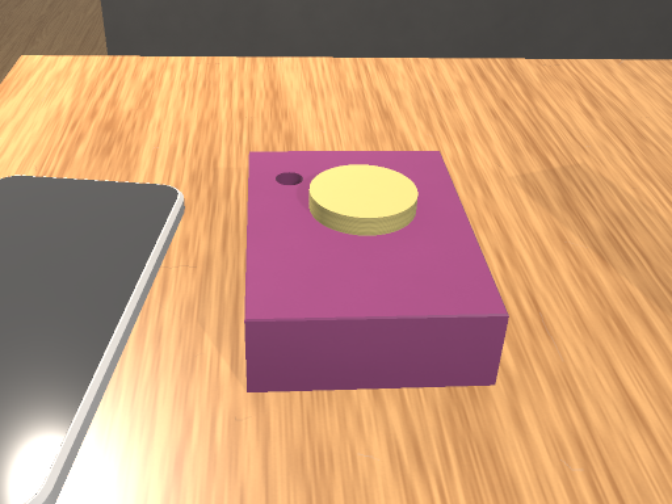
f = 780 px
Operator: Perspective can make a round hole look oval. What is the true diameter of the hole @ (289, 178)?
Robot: Approx. 0.4 inches.
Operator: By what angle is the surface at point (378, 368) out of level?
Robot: Approx. 90 degrees.
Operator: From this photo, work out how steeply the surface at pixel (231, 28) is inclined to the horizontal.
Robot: Approx. 90 degrees.
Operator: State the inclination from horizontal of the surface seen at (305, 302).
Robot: Approx. 0 degrees.
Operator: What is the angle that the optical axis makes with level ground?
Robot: Approx. 34 degrees.
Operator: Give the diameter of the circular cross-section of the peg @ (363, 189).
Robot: Approx. 1.4 inches.
